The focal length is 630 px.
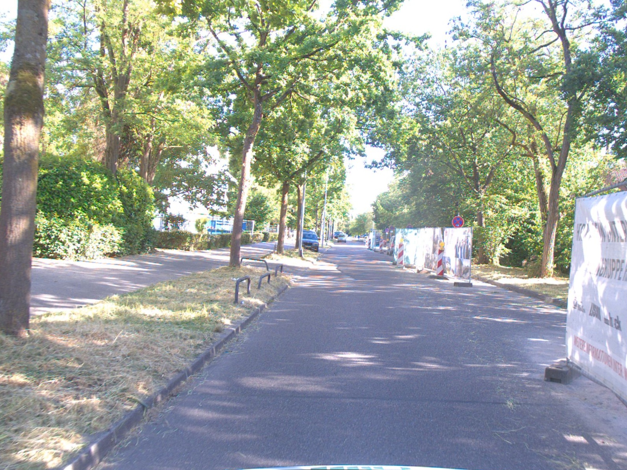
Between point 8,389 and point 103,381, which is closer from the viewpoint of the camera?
point 8,389

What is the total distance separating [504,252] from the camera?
3567 centimetres

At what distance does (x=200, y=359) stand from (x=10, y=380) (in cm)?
231

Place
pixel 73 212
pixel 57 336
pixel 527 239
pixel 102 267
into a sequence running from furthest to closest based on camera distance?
pixel 527 239
pixel 73 212
pixel 102 267
pixel 57 336

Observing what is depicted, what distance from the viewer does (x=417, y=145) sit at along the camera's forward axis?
3467 cm

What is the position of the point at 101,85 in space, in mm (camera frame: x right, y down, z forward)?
(-8040, -5393, 24158)

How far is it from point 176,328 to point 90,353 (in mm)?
2414

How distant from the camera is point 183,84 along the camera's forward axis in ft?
68.7

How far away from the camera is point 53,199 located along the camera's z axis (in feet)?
64.1

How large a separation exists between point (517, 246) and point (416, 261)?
1063 cm

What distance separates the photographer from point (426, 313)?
1272 centimetres

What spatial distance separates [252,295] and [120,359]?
7034mm

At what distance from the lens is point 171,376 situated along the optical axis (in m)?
6.25

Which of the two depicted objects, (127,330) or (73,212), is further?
(73,212)

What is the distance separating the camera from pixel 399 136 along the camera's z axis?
31.1 m

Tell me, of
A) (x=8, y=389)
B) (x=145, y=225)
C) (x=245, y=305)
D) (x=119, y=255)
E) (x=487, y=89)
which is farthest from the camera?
(x=145, y=225)

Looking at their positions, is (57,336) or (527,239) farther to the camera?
(527,239)

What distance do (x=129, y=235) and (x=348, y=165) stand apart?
70.9 feet

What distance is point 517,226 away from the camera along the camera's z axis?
117 feet

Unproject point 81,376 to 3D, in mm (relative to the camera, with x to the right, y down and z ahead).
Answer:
(-1987, 1161, 5473)

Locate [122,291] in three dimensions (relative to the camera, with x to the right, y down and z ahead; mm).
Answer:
(-3996, 1125, 13377)

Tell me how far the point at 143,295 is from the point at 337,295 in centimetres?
561

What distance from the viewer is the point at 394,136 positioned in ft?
105
